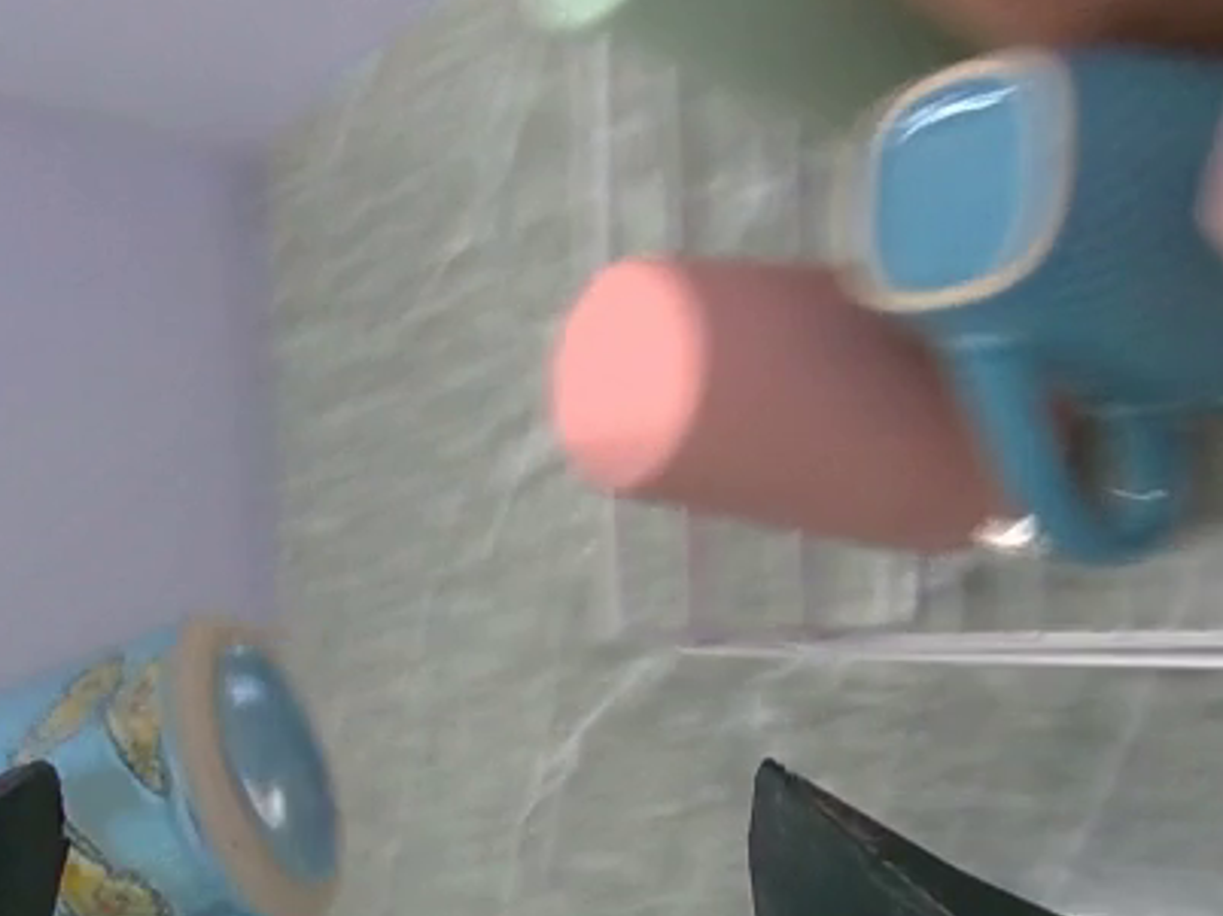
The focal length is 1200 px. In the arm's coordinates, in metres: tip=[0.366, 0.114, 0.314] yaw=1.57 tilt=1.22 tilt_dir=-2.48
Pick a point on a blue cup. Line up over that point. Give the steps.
Blue cup: pixel (1017, 202)
Spot straight below the gripper: right of the picture
Offset right in the picture ≈ -0.019 m
Offset up in the picture ≈ 0.102 m
Picture right, in the arm's axes = (cos(yaw), sin(yaw)) = (cos(1.57), sin(1.57)) = (0.001, 1.000)
Picture up, in the arm's axes = (-sin(yaw), cos(yaw)) = (-1.000, 0.001)
Move = offset right * picture right + offset up * picture up = -0.019 * (0.001, 1.000) + 0.102 * (-1.000, 0.001) = (-0.102, -0.019) m
New position = tip + move = (0.366, 0.114) + (-0.102, -0.019) = (0.264, 0.095) m
Length of the move = sqrt((-0.102)^2 + (-0.019)^2) = 0.104 m
Already lined up (within 0.02 m)? 0.104 >= 0.02, so no
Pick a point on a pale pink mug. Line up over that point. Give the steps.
Pale pink mug: pixel (734, 388)
Spot straight below the gripper: right of the picture
Offset right in the picture ≈ -0.082 m
Offset up in the picture ≈ 0.073 m
Picture right, in the arm's axes = (cos(yaw), sin(yaw)) = (cos(1.57), sin(1.57)) = (0.001, 1.000)
Picture up, in the arm's axes = (-sin(yaw), cos(yaw)) = (-1.000, 0.001)
Move = offset right * picture right + offset up * picture up = -0.082 * (0.001, 1.000) + 0.073 * (-1.000, 0.001) = (-0.073, -0.082) m
New position = tip + move = (0.366, 0.114) + (-0.073, -0.082) = (0.293, 0.032) m
Length of the move = sqrt((-0.073)^2 + (-0.082)^2) = 0.110 m
Already lined up (within 0.02 m)? 0.110 >= 0.02, so no
